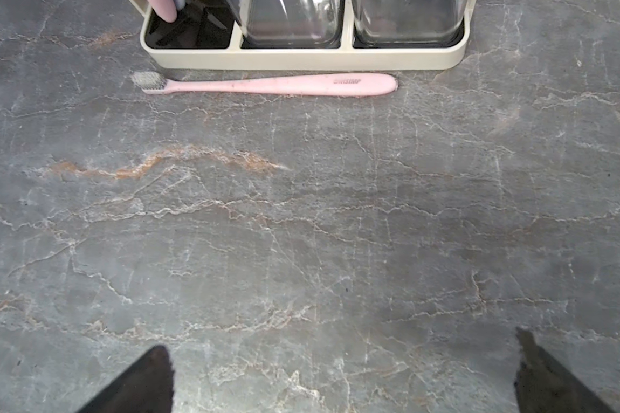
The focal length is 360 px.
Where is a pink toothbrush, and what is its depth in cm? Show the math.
Pixel: (323, 83)
Opposite edges: (134, 83), (397, 85)
Apparent span = sqrt((397 - 134)**2 + (85 - 83)**2) = 263 px
Physical span ~ 18.3 cm
Distance = focal length * physical span / apparent span = 360 * 18.3 / 263 = 25.0 cm
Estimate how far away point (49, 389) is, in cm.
21.3
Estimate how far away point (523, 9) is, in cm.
25.4
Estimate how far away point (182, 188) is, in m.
0.242
